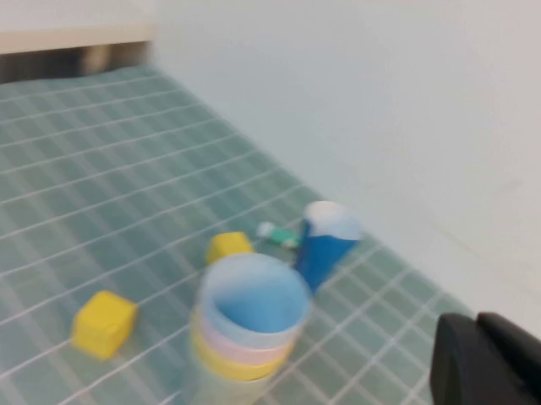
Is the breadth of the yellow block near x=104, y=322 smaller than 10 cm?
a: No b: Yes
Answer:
b
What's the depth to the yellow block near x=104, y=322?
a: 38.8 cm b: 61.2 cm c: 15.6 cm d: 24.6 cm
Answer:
a
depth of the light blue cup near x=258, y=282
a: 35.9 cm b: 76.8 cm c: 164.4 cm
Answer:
a
